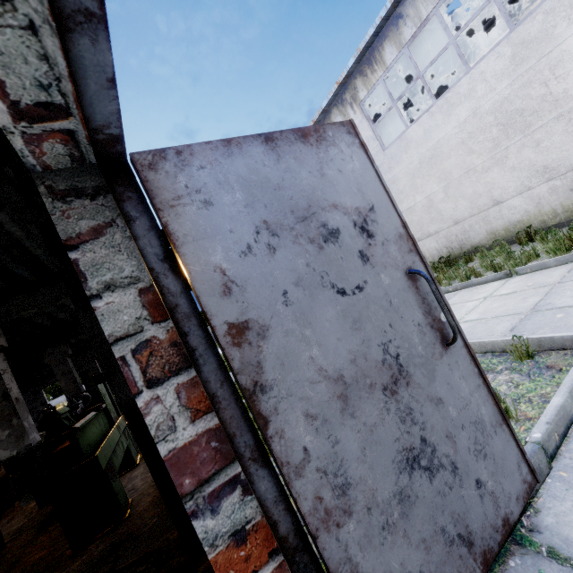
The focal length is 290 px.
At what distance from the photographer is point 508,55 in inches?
281

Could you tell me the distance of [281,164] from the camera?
132 cm

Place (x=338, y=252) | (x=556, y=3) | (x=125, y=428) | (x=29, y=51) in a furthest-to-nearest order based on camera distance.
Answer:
1. (x=556, y=3)
2. (x=125, y=428)
3. (x=338, y=252)
4. (x=29, y=51)

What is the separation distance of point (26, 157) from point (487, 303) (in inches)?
224

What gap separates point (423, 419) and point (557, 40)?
380 inches

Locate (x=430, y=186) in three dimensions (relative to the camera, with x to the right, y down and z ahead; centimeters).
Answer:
(498, -346, 993)

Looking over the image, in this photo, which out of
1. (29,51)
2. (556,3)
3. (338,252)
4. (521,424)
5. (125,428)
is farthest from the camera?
(556,3)

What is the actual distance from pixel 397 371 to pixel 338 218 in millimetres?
761

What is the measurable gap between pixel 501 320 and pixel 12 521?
355 inches

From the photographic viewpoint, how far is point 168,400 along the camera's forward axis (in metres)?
0.97

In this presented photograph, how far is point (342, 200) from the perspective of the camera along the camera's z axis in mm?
1418

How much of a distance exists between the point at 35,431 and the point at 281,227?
868cm

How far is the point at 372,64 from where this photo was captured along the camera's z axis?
9.96 metres

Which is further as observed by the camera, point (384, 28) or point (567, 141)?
point (384, 28)

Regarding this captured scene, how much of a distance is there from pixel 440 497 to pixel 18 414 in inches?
333

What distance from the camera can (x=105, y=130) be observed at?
35.8 inches

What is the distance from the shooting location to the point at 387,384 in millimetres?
1262

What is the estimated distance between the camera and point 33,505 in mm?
5711

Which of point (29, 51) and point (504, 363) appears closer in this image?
point (29, 51)

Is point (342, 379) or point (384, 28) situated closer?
point (342, 379)

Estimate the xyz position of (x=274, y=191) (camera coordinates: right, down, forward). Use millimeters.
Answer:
(-53, -422, 1268)

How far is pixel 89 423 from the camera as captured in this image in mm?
3924

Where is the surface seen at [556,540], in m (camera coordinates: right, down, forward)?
(1.24, 1.16, 1.31)
